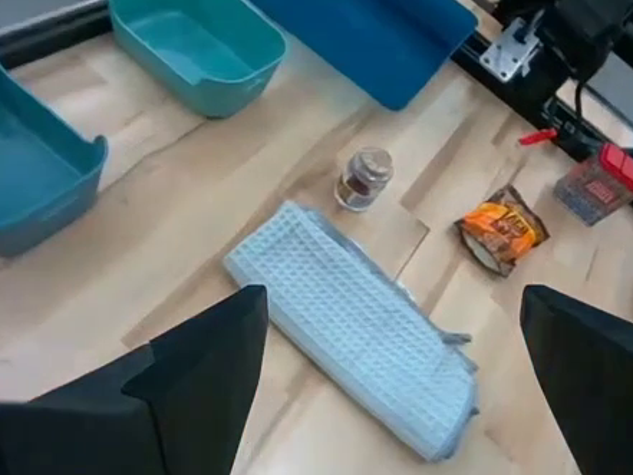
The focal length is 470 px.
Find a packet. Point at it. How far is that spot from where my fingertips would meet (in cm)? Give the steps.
Where the fingertips would meet: at (397, 304), depth: about 11.0 cm
Packet: at (501, 230), depth: about 49.8 cm
Forward = object depth - fingertip depth = 49.8 - 11.0 = 38.8 cm
Right of the fingertips: about 14.8 cm
Down from the fingertips: about -1.1 cm
Straight-line distance = sqrt(forward^2 + right^2 + down^2) = sqrt(38.8^2 + 14.8^2 + (-1.1)^2) = 41.5 cm
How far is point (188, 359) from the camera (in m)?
0.069
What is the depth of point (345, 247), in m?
0.391
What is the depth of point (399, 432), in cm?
34.1
